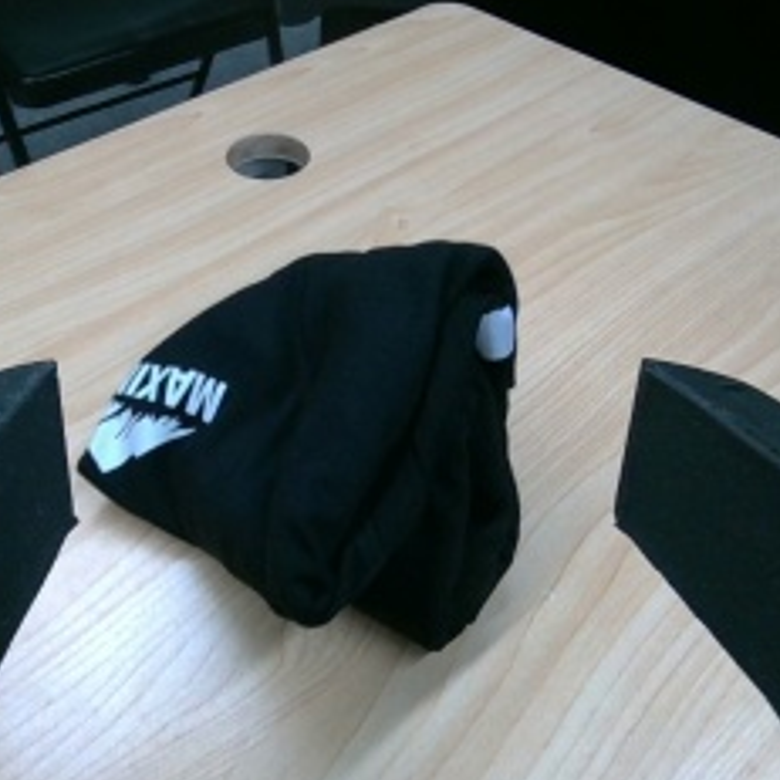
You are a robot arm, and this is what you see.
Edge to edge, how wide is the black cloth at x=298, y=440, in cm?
Close to 14.5 cm.
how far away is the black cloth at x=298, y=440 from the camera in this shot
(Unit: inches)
It's 8.3 in away.
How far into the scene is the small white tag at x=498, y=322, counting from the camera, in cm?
20.9 cm from the camera.
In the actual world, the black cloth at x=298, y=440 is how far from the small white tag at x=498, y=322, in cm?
I'd say 6.6 cm.
